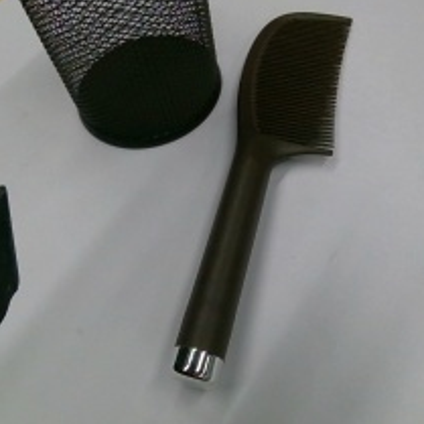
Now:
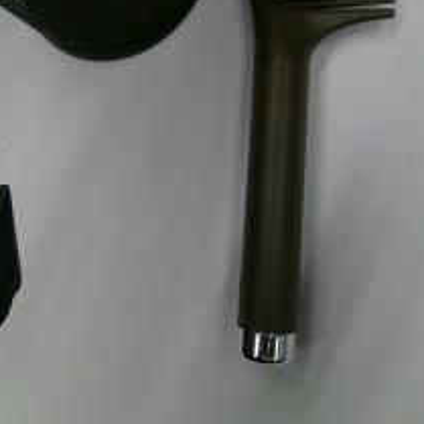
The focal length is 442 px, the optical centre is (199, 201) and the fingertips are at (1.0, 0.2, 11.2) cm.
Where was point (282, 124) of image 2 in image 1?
[243, 202]
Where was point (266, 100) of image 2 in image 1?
[235, 184]
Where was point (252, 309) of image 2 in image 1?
[192, 326]
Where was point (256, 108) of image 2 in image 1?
[227, 188]
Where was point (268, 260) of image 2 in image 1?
[213, 291]
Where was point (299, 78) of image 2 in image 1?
[262, 175]
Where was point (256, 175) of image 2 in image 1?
[216, 230]
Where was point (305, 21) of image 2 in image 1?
[272, 144]
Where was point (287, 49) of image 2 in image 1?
[256, 156]
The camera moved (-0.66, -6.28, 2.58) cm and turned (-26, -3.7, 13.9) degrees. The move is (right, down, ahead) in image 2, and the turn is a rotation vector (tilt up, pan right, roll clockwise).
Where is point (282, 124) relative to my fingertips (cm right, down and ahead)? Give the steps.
Match in image 1: (243, 202)
Lens distortion: small
With the camera's turn undone = (243, 202) rotated by (26, 3.7, -13.9) degrees = (251, -29)
Parallax in y = -29 − 124 = -153 px
Pixels from centre = -29 − 201 = -230 px
Depth = (focal length × move down − pixels from centre × move ahead) / parallax = (442 × (-6.28) − (-230) × 2.58) / (-153) = (-2775.76 − (-593.4)) / (-153) = -2182.36 / (-153) = 14.3 cm
Right of the camera = (x − centre x) × depth / focal length = (282 − 199) × 14.3 / 442 = 2.7 cm
Down from the camera = (y − centre y) × depth / focal length = (124 − 201) × 14.3 / 442 = -2.5 cm
Offset = (right, down, depth) − fingertips = (2.7, -2.5, 14.3) − (1.0, 0.2, 11.2) = (1.7, -2.7, 3.1) cm
If I closed now, would that point be between the fingertips? no
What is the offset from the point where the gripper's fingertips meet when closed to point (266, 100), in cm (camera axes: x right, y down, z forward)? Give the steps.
Match in image 1: (235, 184)
Lens distortion: small
With the camera's turn undone = (235, 184) rotated by (26, 3.7, -13.9) degrees = (238, -49)
Parallax in y = -49 − 100 = -149 px
Pixels from centre = -49 − 201 = -250 px
Depth = (focal length × move down − pixels from centre × move ahead) / parallax = (442 × (-6.28) − (-250) × 2.58) / (-149) = (-2775.76 − (-645)) / (-149) = -2130.76 / (-149) = 14.3 cm
Right of the camera = (x − centre x) × depth / focal length = (266 − 199) × 14.3 / 442 = 2.2 cm
Down from the camera = (y − centre y) × depth / focal length = (100 − 201) × 14.3 / 442 = -3.3 cm
Offset = (right, down, depth) − fingertips = (2.2, -3.3, 14.3) − (1.0, 0.2, 11.2) = (1.2, -3.5, 3.1) cm
If I closed now, would that point be between the fingertips? no
